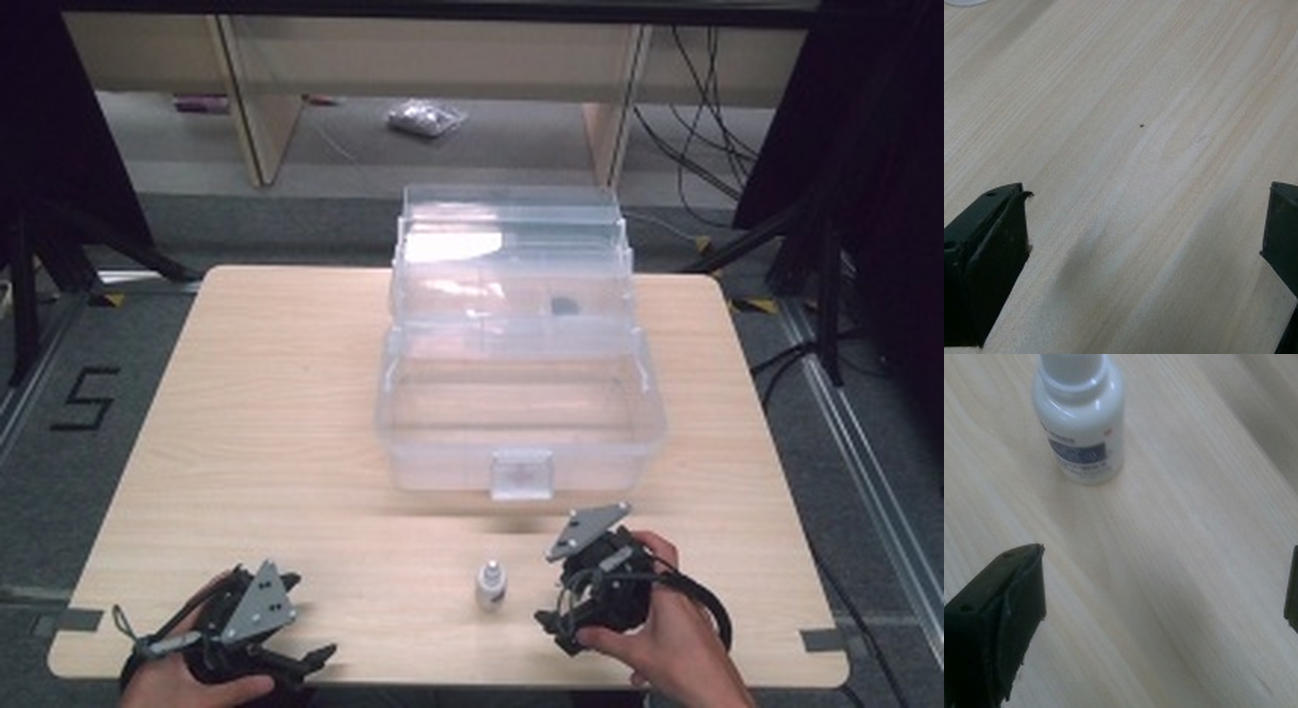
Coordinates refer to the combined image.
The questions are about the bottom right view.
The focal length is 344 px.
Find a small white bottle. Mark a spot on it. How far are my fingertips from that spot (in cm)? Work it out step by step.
Where the fingertips would meet: pixel (1160, 566), depth ≈ 11.2 cm
Small white bottle: pixel (1079, 411), depth ≈ 10.9 cm
Forward = object depth − fingertip depth = 10.9 − 11.2 = -0.3 cm
Right of the fingertips ≈ -2.6 cm
Down from the fingertips ≈ -4.9 cm
Total distance = √(forward² + right² + down²) = √((-0.3)² + (-2.6)² + (-4.9)²) = 5.6 cm
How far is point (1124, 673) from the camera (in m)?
0.14
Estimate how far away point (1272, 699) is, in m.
0.14
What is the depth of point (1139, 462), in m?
0.16
